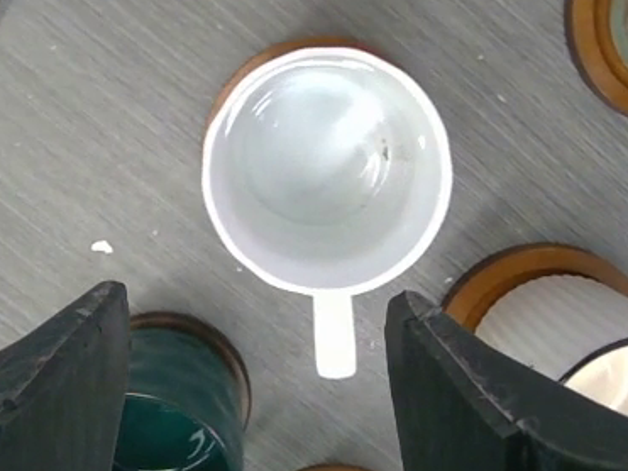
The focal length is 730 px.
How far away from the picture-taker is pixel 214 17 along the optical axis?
0.335 meters

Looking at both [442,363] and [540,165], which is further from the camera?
[540,165]

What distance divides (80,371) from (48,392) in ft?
0.053

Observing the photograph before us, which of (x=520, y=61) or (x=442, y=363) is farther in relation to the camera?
(x=520, y=61)

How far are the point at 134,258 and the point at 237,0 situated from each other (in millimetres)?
133

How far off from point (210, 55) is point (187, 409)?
16.2 cm

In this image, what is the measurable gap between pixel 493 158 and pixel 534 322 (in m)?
0.085

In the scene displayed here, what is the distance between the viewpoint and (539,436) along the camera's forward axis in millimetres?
74

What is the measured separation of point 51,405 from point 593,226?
1.055ft

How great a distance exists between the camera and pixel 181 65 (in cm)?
33.8

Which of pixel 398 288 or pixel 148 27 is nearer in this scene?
pixel 148 27

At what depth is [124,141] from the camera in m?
0.344

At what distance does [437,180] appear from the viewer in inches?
10.38

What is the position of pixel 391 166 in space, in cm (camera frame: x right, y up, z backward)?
(3.4, 3.1, -33.1)

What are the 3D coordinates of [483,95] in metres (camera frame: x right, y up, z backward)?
(0.080, 0.066, -0.350)

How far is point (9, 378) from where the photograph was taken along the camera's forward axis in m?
0.093

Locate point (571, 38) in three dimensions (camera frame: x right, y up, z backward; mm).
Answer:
(118, 91, -340)

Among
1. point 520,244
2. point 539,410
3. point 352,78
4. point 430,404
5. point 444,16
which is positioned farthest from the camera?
point 520,244

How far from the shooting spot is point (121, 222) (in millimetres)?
353

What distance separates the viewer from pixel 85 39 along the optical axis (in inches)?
13.12

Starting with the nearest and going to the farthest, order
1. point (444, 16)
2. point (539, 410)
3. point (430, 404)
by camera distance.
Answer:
point (539, 410), point (430, 404), point (444, 16)

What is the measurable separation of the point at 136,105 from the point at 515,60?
180 millimetres

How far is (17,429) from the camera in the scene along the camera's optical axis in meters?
0.083
